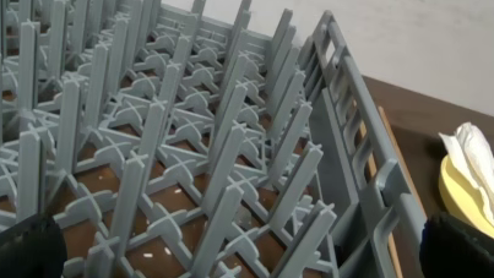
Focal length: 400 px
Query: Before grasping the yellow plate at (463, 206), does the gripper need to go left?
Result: no
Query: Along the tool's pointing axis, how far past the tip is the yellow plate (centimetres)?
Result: approximately 24.7 centimeters
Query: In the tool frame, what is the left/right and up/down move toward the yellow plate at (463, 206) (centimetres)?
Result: right: 23.5 centimeters, down: 21.2 centimeters
